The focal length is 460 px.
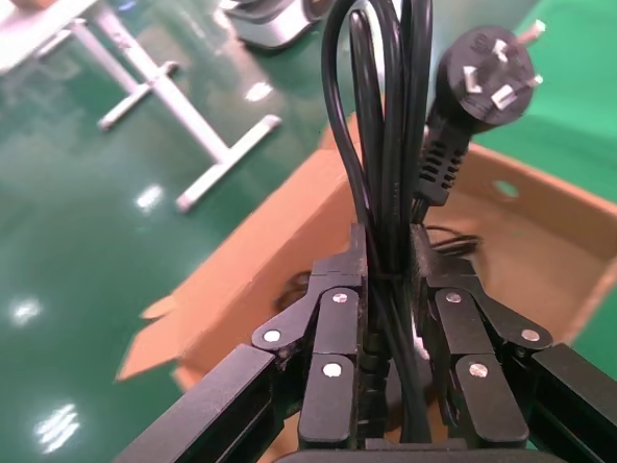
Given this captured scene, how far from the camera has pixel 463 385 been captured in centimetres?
8.8

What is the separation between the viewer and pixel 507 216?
30.9 centimetres

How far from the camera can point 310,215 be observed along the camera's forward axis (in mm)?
329

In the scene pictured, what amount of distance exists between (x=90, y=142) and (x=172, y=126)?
475 millimetres

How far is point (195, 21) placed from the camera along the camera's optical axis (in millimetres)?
2498

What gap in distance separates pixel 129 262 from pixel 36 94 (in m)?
1.676

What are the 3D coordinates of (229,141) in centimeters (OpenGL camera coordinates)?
(-29.6, 34.7, -179.7)

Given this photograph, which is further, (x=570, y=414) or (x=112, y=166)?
(x=112, y=166)

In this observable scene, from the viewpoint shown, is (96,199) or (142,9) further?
(142,9)

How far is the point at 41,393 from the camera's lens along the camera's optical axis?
4.829 ft

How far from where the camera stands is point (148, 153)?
6.421 feet

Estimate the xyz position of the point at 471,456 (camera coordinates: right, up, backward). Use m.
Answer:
(0.026, -0.036, -0.068)

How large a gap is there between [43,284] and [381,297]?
1898mm

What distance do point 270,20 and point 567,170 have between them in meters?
1.873

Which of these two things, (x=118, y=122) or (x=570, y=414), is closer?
(x=570, y=414)

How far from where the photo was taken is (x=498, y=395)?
3.35 inches

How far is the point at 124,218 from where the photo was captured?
1787mm
